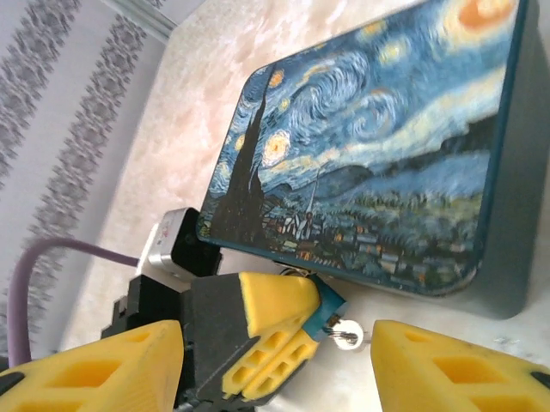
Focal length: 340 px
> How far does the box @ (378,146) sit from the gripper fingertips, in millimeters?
The distance separating the box @ (378,146) from the fingertips is 88 millimeters.
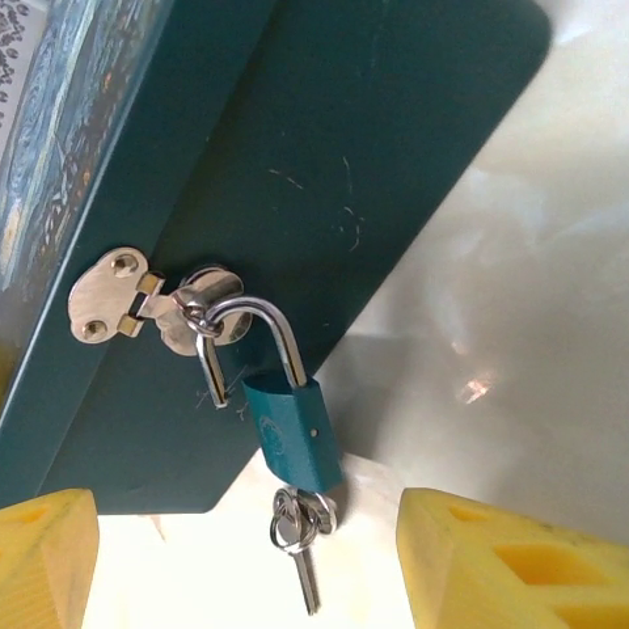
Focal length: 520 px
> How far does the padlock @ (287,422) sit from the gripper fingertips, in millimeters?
The distance separating the padlock @ (287,422) from the fingertips is 25 millimeters.
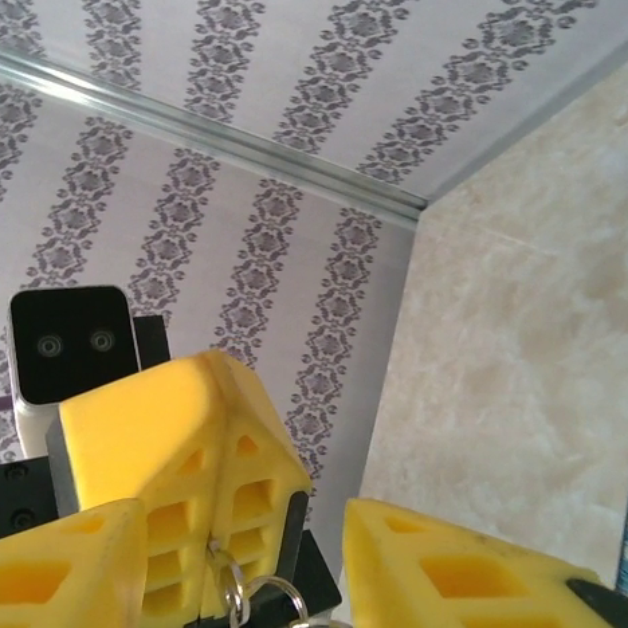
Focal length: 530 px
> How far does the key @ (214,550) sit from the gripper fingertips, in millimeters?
The distance separating the key @ (214,550) from the fingertips is 25 millimeters.
